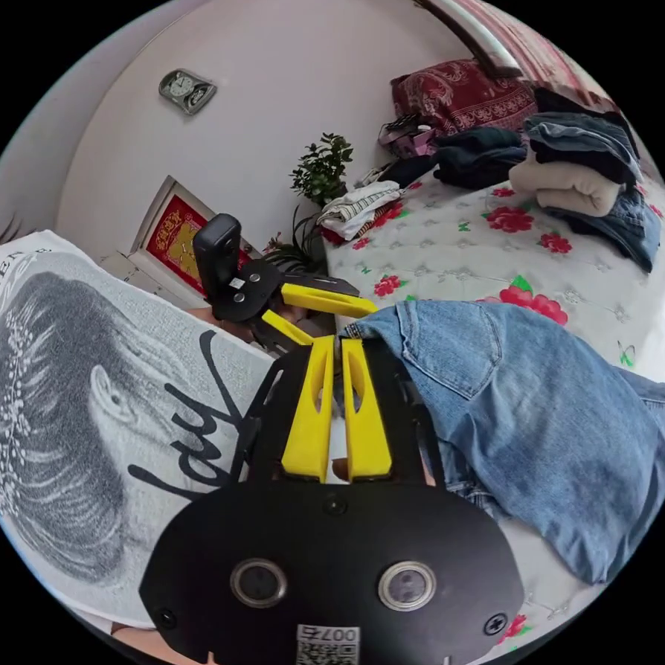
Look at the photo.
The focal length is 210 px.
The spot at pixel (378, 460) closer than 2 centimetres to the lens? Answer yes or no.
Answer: No
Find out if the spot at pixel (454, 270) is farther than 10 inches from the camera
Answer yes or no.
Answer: Yes
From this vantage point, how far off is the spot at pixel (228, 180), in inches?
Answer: 53.9 inches
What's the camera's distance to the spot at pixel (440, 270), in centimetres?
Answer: 50.5 centimetres
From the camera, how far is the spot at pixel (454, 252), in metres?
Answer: 0.509 metres
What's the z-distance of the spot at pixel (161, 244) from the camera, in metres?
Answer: 1.712 metres
